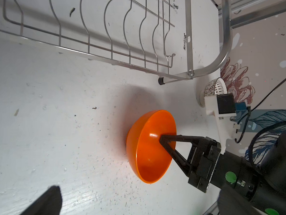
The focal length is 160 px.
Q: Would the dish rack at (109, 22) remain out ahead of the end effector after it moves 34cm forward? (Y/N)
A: N.
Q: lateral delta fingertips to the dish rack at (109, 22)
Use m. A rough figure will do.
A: 0.05m to the left.
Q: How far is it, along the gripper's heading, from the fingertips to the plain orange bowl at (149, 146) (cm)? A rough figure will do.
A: 18cm.
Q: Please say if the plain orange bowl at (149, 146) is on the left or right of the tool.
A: Right.
